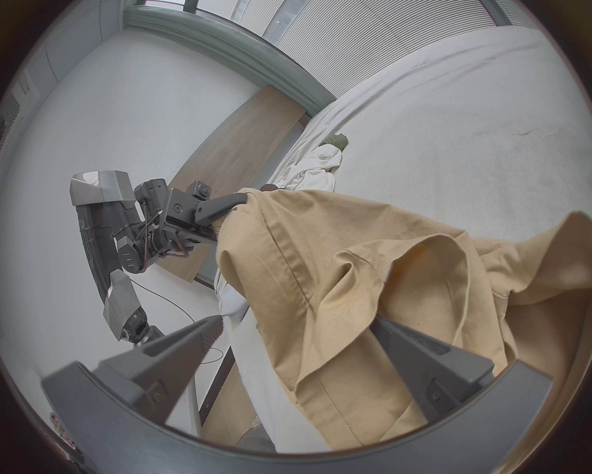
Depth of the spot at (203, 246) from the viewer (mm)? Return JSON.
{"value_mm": 804}
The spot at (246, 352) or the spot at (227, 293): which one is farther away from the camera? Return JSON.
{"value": "spot at (227, 293)"}
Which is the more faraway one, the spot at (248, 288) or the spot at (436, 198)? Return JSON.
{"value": "spot at (436, 198)"}
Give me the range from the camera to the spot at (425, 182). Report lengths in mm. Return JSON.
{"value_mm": 158}
